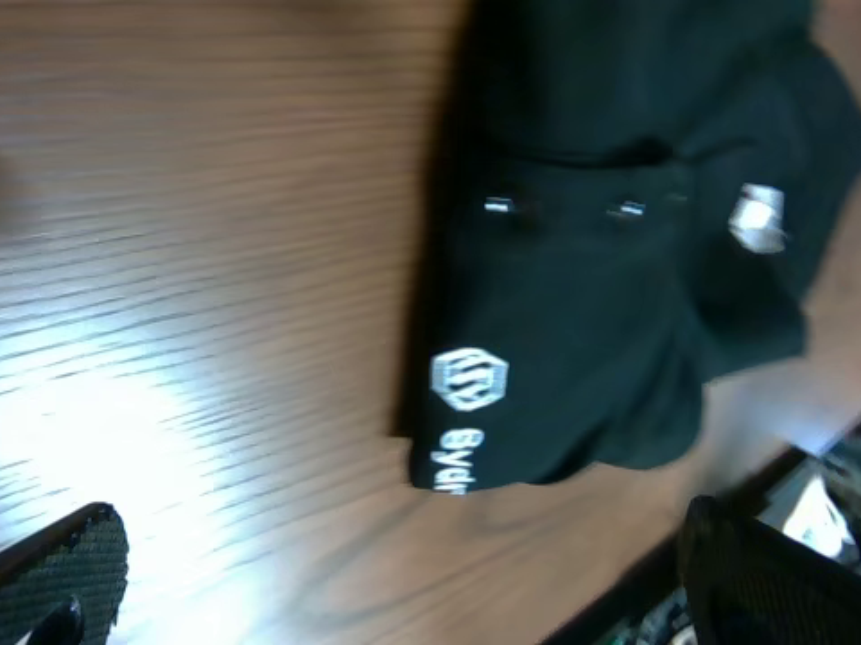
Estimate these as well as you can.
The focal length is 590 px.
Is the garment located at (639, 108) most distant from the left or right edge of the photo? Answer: left
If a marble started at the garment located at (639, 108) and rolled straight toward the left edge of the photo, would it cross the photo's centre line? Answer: yes
